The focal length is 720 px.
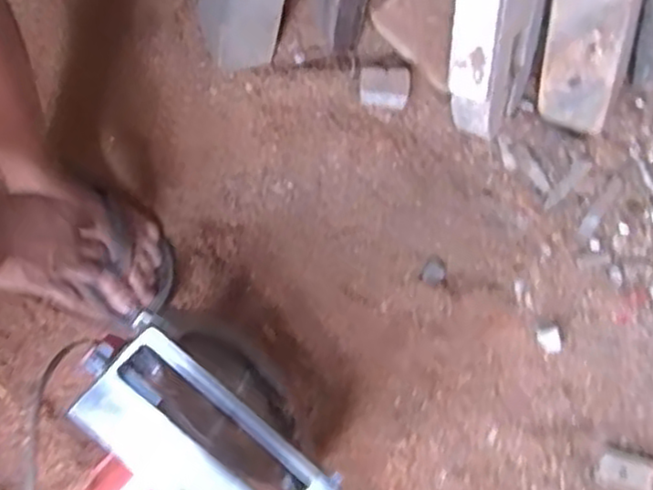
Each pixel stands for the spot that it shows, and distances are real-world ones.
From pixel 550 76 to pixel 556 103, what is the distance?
0.128 ft

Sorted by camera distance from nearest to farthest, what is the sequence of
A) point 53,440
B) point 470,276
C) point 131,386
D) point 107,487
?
point 131,386
point 107,487
point 53,440
point 470,276

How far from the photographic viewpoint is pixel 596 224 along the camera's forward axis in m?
0.888

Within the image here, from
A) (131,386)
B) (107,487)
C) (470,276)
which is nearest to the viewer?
(131,386)

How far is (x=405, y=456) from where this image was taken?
795mm

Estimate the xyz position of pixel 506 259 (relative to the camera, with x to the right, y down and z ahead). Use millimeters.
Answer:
(213, 18, 872)

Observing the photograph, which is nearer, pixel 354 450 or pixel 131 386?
pixel 131 386

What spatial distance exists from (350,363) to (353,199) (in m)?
0.203

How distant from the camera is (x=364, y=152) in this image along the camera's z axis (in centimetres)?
90.7

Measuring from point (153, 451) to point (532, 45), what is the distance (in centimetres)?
63.0

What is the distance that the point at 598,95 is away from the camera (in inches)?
34.16

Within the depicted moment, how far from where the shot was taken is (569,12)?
0.800 m

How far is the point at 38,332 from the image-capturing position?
0.841 meters

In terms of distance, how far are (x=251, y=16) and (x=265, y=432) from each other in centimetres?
51.2

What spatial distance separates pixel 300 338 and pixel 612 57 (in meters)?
0.470

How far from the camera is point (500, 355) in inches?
32.96

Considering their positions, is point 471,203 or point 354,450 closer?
point 354,450

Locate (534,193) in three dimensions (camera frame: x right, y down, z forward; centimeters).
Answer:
(25.1, -6.1, 89.2)

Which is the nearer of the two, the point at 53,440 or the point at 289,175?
the point at 53,440

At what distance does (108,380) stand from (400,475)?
1.127ft

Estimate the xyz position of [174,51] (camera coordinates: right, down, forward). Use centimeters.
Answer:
(-21.0, -26.6, 98.0)

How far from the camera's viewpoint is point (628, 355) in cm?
84.8

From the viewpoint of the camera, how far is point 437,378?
0.822m
